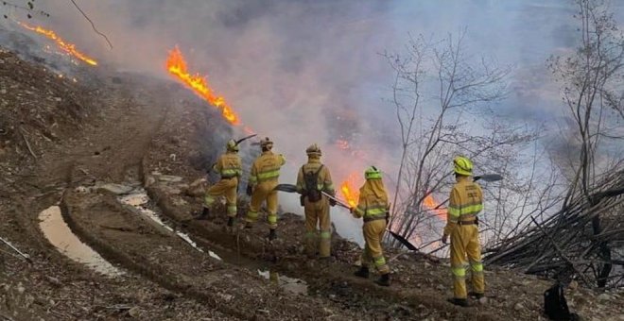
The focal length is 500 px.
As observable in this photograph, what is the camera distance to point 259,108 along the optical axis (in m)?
24.2

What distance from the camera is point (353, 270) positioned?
7883mm

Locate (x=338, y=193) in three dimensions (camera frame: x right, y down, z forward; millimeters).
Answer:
(1286, 1557, 23969)

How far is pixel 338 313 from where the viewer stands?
6484 millimetres

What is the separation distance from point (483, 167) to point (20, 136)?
1247 cm

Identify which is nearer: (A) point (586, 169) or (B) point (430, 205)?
(A) point (586, 169)

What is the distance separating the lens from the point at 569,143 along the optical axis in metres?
16.0

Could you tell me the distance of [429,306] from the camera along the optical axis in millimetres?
6781

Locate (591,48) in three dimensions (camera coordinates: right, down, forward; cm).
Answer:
(632, -253, 1136)

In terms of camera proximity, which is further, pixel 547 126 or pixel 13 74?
pixel 547 126

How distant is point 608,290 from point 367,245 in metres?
4.28

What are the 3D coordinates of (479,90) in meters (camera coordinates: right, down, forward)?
(5.12, -2.15, 15.34)

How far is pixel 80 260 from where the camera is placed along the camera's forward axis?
7.41 metres

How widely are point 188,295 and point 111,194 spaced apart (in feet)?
15.0

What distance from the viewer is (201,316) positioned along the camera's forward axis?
613 centimetres

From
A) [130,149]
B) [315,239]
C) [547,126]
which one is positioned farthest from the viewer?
[547,126]

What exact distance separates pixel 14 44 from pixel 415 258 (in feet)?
60.7

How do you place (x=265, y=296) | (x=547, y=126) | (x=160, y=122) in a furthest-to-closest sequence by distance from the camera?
(x=547, y=126) > (x=160, y=122) > (x=265, y=296)

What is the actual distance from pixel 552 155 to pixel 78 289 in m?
19.1

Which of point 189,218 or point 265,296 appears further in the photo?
point 189,218

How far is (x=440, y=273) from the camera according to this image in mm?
7926

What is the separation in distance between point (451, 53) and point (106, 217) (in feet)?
32.7

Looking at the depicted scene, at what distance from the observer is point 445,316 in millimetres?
6566
